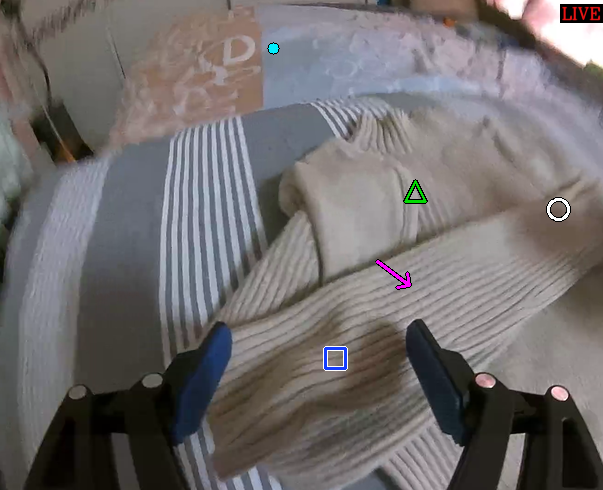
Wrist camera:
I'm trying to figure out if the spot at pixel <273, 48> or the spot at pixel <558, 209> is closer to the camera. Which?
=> The spot at pixel <558, 209>.
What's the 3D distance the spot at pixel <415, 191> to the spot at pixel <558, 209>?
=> 14.8 centimetres.
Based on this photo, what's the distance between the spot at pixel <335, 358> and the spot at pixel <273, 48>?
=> 104.3 centimetres.
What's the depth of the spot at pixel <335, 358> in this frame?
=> 12.7 centimetres.
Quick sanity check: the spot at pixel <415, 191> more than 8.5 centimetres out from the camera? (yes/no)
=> Yes.
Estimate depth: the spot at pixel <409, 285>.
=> 15.2 centimetres.
